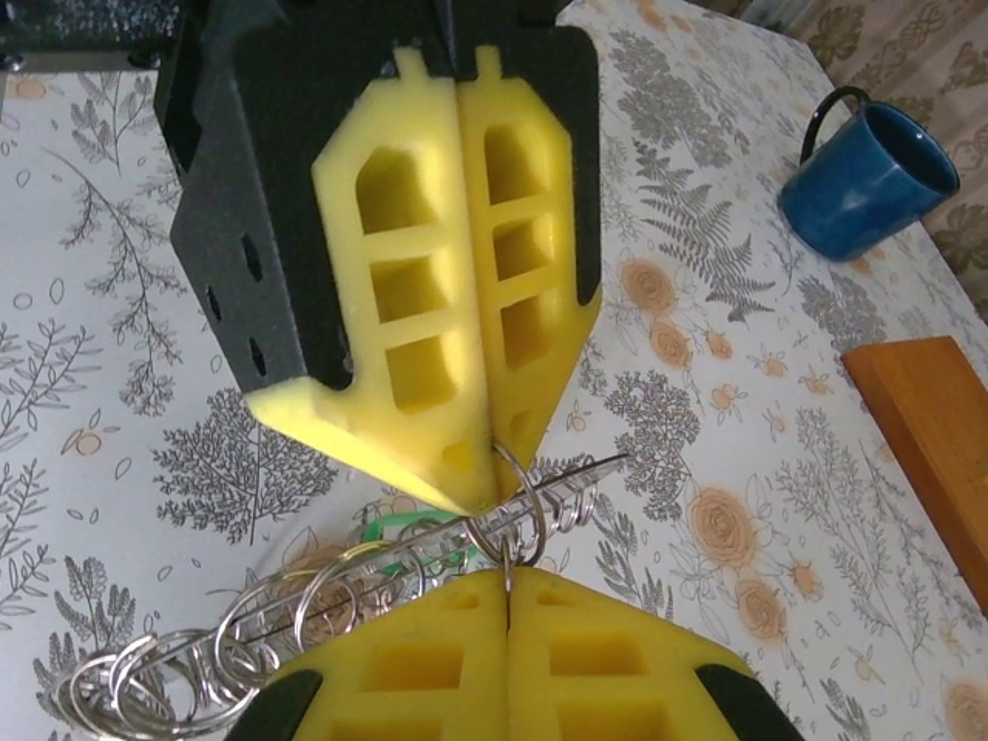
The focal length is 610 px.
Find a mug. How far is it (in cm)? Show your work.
Location: (856, 192)
Endpoints: (799, 235), (913, 122)
Size in pixels = √((913 − 799)² + (235 − 122)²) = 161 px
True size ≈ 11.6 cm
Depth = focal length × true size ÷ size in pixels = 610 × 11.6 ÷ 161 = 44.0 cm
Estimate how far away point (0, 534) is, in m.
0.19
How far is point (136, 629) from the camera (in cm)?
18.9
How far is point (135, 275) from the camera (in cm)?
24.3
